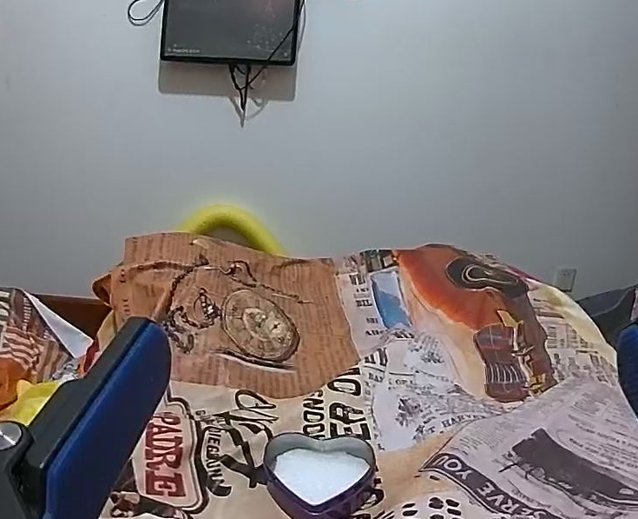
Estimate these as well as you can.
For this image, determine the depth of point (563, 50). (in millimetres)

1560 millimetres from the camera.

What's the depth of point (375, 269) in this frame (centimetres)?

About 105.8 centimetres from the camera.

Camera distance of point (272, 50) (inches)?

Looks like 55.8 inches.

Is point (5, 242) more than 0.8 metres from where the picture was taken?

yes

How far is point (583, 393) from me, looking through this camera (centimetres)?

56.6 centimetres, roughly.

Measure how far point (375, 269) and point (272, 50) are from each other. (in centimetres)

It comes to 74.2 centimetres.

